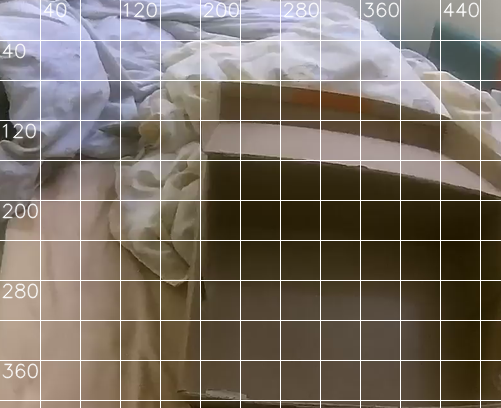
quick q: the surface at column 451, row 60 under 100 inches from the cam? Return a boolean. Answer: true
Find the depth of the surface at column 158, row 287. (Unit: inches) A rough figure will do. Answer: Roughly 15 inches.
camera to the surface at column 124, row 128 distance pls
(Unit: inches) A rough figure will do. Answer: I'd say 24 inches.
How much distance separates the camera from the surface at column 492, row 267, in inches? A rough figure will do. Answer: Estimated at 13 inches.
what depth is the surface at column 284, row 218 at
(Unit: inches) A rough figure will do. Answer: Approximately 15 inches.
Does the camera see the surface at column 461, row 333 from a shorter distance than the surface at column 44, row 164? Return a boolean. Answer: true
